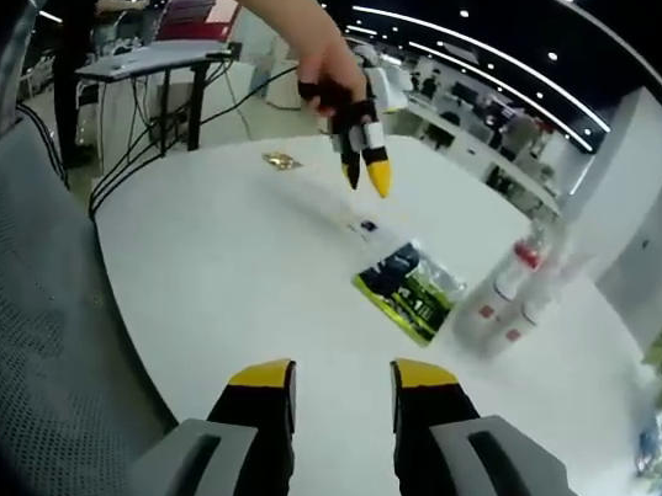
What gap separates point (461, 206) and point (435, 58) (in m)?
5.570

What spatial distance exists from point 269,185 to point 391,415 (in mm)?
363

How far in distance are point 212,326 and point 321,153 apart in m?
0.473

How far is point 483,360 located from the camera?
0.267m

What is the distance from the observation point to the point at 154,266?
23.2 cm

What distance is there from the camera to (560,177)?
11.550 feet

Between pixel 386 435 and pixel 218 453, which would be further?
pixel 386 435

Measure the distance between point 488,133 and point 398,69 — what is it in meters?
4.415

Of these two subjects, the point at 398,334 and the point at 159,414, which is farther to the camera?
the point at 398,334

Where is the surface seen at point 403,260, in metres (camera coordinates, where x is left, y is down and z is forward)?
(-0.103, 0.018, 0.362)

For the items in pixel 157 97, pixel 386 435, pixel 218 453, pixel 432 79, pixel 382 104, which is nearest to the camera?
pixel 218 453

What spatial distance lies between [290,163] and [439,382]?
47.6cm

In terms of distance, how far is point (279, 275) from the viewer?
0.281 m

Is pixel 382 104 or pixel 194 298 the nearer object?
pixel 194 298

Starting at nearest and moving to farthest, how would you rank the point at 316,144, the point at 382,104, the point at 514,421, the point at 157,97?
the point at 514,421, the point at 382,104, the point at 316,144, the point at 157,97

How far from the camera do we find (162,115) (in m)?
1.167

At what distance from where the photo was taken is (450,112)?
10.234 ft

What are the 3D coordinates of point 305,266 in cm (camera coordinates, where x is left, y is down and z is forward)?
(3.0, 2.1, 30.2)

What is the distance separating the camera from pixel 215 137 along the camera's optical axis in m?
1.892

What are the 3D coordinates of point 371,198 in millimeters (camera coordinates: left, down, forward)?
(-76, -92, 479)

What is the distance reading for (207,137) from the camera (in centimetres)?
184.0

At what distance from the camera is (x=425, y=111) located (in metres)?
2.685

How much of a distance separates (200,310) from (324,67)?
0.305 meters
